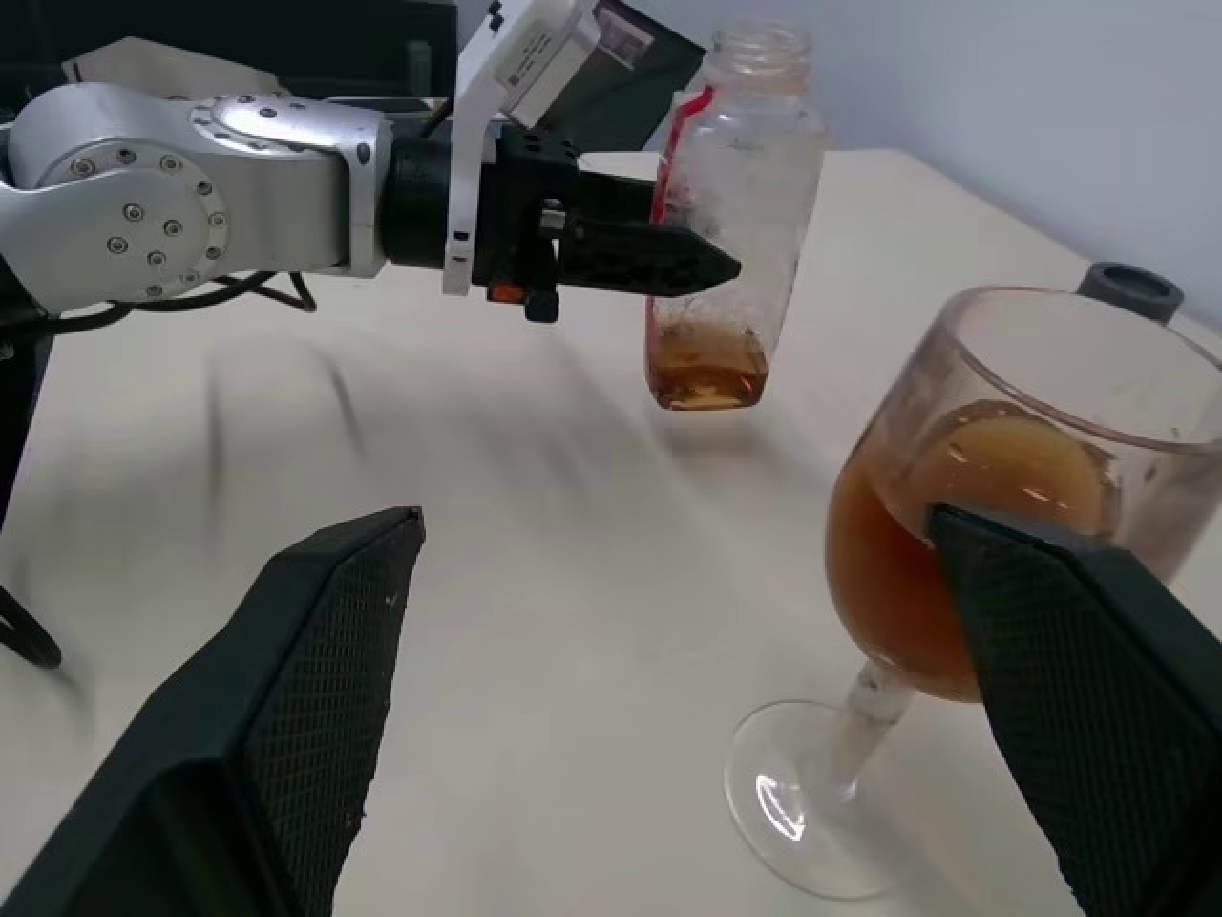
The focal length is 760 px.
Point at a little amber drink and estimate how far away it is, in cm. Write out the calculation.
Pixel: (705, 369)
Endpoints: (648, 366), (768, 366)
Size in the image = 768 − 648 = 120 px
True size ≈ 6.2 cm
Distance from the camera = focal length × true size ÷ size in the image = 760 × 6.2 ÷ 120 = 39.3 cm
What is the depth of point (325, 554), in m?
0.08
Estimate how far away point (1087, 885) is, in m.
0.07
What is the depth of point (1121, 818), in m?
0.07
